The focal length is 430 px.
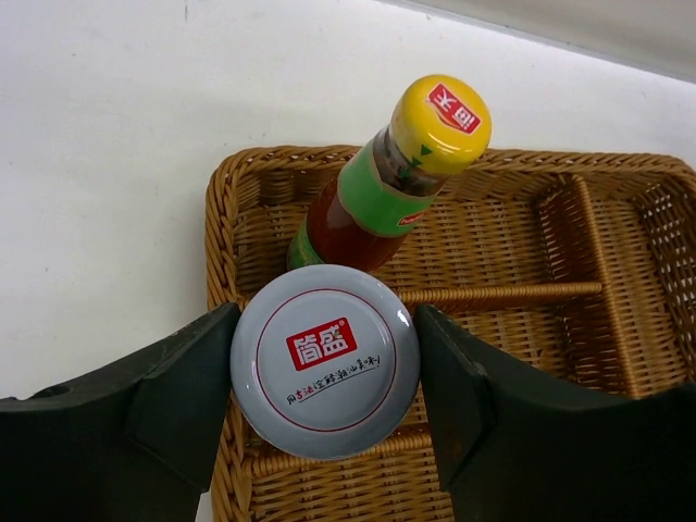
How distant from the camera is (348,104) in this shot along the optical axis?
0.369 m

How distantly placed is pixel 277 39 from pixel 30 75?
0.642 feet

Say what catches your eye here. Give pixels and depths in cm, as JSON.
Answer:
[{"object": "green-red bottle", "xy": [364, 208], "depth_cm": 17.9}, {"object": "white-lidded jar", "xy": [324, 352], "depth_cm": 13.0}, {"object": "tray", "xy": [220, 223], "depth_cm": 25.3}]

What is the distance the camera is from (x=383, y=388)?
0.425ft

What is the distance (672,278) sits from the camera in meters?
0.364

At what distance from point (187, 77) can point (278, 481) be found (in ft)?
1.027

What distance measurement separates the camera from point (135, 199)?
1.011 feet

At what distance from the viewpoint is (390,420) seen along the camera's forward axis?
0.421ft

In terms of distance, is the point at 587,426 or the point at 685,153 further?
the point at 685,153

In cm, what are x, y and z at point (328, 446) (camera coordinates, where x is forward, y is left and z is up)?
(12.6, 0.3, -5.4)

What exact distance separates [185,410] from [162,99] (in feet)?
1.007

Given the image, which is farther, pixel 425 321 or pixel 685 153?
pixel 685 153

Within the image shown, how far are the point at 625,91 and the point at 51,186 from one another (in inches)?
21.56

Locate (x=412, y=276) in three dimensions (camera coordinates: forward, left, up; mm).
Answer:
(329, -56, -8)

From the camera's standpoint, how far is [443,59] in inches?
16.04

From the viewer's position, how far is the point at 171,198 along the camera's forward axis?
0.314 metres

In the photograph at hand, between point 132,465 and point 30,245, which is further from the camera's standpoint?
point 30,245

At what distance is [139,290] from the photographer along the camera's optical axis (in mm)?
291
